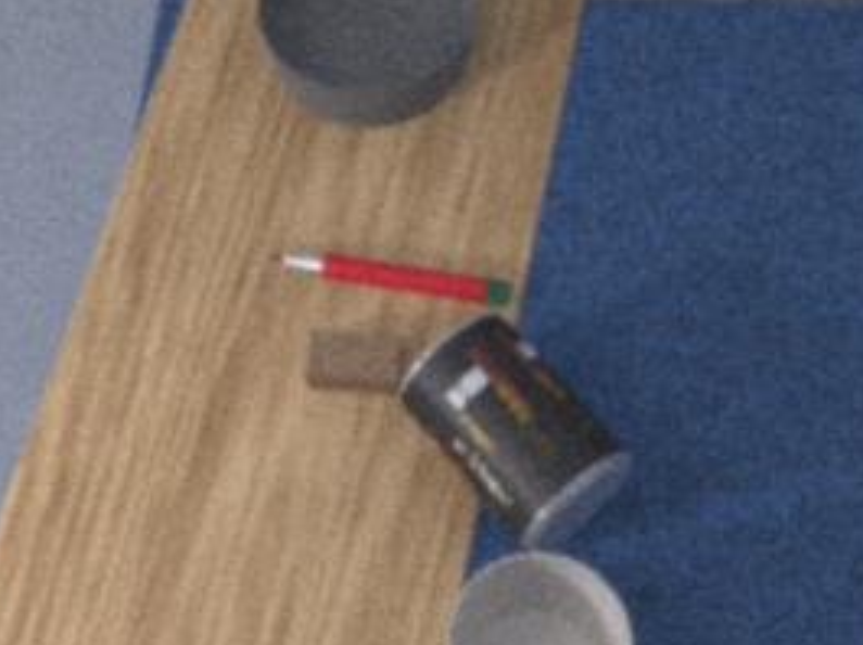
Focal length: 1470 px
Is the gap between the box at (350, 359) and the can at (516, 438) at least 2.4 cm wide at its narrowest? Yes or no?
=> no
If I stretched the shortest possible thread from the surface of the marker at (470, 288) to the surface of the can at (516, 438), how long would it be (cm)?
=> 2.9 cm
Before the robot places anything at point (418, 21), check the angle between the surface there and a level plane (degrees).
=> 0°
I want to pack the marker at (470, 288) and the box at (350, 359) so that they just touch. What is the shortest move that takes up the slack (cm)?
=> 3.5 cm
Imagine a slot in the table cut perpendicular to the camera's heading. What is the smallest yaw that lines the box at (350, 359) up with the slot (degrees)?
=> 6°
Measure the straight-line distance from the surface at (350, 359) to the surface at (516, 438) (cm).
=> 12.3 cm
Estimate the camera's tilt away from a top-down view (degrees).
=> 25°
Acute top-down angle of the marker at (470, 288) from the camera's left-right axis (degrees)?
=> 11°
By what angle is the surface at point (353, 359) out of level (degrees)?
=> 2°
